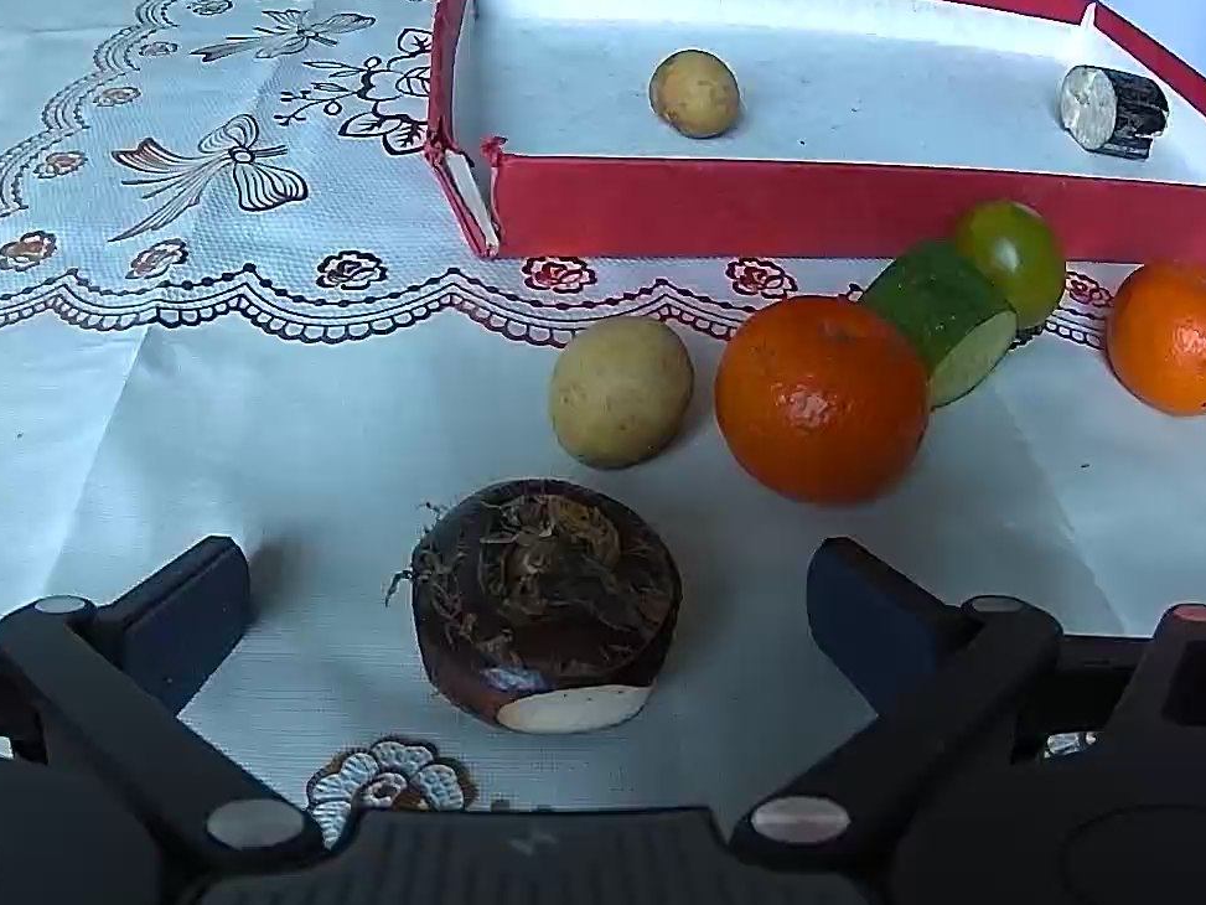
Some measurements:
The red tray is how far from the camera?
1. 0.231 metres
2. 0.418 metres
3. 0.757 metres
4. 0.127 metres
1.

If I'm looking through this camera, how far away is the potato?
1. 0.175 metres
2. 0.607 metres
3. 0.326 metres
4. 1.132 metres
1.

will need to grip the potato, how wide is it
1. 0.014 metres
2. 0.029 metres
2.

